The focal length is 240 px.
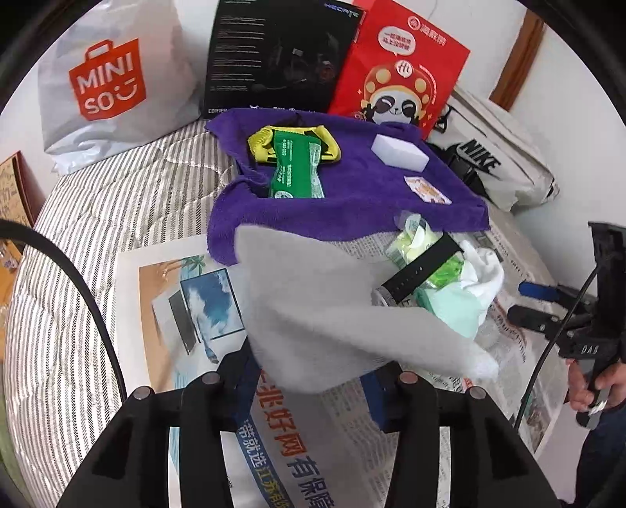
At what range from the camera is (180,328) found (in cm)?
13.7

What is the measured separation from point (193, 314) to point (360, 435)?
13.3 cm

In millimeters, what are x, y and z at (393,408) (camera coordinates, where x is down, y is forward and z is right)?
(46, 68, 28)

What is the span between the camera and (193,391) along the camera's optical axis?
0.217ft

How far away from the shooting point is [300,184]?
0.218m

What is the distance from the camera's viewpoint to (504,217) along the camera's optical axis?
397 millimetres

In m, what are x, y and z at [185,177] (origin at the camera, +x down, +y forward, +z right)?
(-0.099, 0.215, -0.131)

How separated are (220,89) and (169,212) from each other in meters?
0.228

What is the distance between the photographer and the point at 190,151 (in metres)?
0.244

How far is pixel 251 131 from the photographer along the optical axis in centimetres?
26.4

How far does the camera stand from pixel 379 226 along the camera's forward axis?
218 millimetres

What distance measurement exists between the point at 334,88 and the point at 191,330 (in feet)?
1.303

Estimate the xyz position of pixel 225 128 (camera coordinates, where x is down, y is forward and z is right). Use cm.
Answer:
(-16.3, 22.6, -9.6)

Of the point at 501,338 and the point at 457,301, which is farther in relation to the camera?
the point at 501,338

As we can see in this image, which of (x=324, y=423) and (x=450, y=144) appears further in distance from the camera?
(x=450, y=144)

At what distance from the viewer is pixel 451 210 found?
242 mm

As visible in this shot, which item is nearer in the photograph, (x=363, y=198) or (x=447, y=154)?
(x=363, y=198)

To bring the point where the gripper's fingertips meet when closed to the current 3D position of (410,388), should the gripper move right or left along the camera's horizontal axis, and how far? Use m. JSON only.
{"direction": "right", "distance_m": 0.035}

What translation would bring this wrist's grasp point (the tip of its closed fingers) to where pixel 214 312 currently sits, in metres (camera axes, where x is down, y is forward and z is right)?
(-0.007, 0.019, -0.063)

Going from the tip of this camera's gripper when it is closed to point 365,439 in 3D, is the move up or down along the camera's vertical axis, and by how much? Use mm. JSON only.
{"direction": "down", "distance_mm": 70}

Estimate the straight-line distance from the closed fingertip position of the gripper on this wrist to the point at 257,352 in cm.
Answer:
3.8

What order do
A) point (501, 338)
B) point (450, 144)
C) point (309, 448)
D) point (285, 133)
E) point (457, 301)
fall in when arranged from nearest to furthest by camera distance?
point (309, 448)
point (457, 301)
point (501, 338)
point (285, 133)
point (450, 144)

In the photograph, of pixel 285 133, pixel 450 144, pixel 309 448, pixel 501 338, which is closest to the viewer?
pixel 309 448

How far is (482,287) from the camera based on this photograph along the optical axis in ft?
0.581

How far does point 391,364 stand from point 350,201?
139 mm

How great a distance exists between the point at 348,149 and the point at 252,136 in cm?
14.2

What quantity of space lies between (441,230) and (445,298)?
0.132 meters
